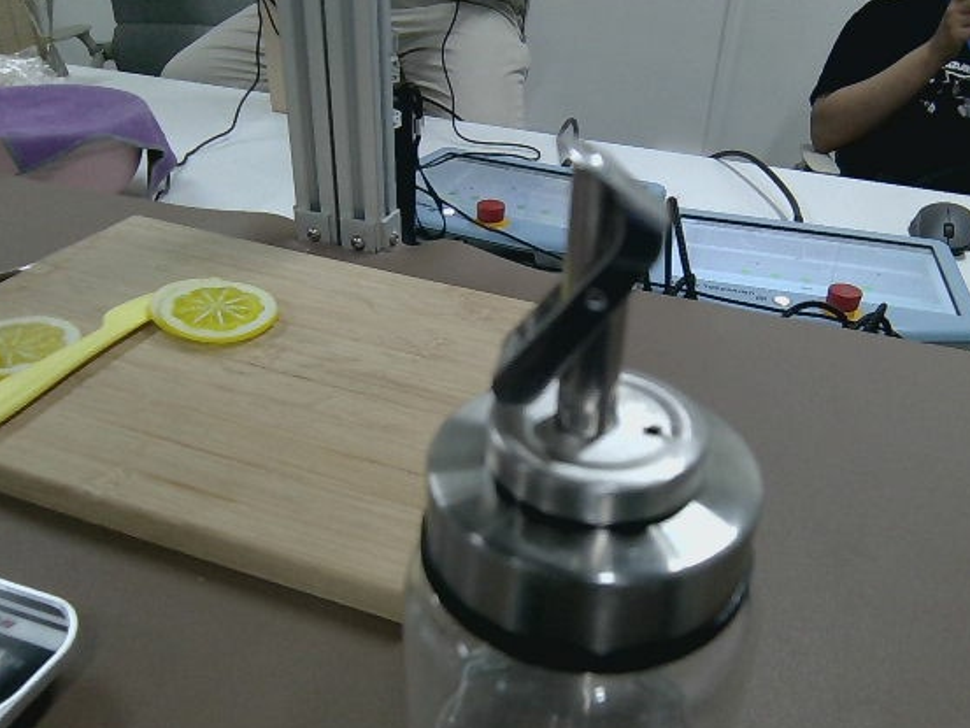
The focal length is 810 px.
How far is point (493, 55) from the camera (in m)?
1.36
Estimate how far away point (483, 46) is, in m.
1.36
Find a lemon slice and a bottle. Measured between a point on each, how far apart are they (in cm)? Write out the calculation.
Lemon slice: at (213, 309), depth ≈ 43.4 cm
Bottle: at (577, 634), depth ≈ 12.1 cm
Gap in the image plane ≈ 20.3 cm
Depth gap = 43.4 − 12.1 = 31.3 cm
Distance = √(gap in the image plane² + depth gap²) = √(20.3² + 31.3²) = 37.3 cm
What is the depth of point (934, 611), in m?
0.32
